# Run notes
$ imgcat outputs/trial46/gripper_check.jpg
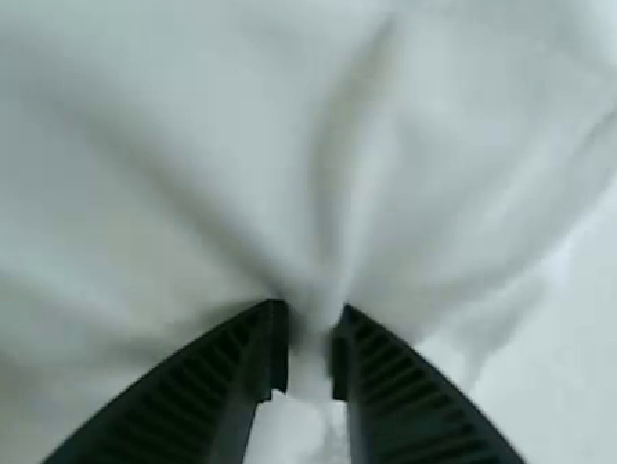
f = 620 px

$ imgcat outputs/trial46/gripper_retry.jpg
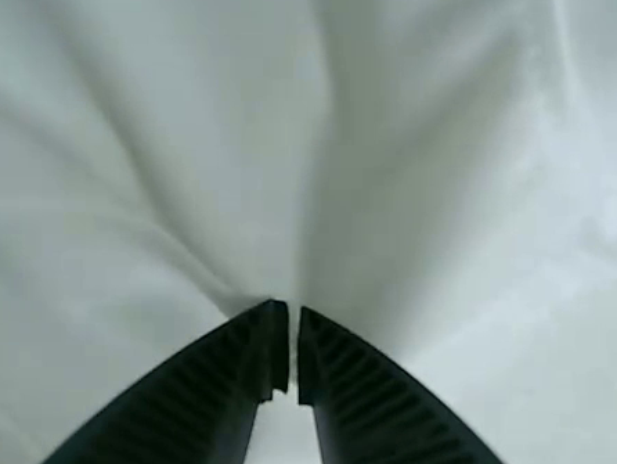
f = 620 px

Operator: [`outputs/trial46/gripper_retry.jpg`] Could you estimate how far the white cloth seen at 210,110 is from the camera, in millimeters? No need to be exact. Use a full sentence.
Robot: Measured from the camera, the white cloth seen at 210,110 is 127 millimetres away.
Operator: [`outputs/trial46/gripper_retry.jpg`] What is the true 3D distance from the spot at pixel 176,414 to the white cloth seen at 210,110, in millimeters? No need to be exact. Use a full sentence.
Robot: A string stretched from the spot at pixel 176,414 to the white cloth seen at 210,110 would measure 61 millimetres.
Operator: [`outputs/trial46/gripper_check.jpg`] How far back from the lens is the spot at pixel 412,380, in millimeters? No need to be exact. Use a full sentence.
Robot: The camera depth at the spot at pixel 412,380 is 106 millimetres.
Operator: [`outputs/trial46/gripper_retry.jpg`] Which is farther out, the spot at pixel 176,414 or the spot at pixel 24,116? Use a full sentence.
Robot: Of the spot at pixel 176,414 and the spot at pixel 24,116, the one sitting further away is the spot at pixel 24,116.
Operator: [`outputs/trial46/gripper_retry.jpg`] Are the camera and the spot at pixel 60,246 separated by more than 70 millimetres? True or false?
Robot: True.
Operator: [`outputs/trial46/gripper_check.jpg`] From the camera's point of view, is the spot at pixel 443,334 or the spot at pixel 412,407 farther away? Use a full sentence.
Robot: Ranking the spot at pixel 412,407 and the spot at pixel 443,334 by depth, the farther comes out as the spot at pixel 443,334.
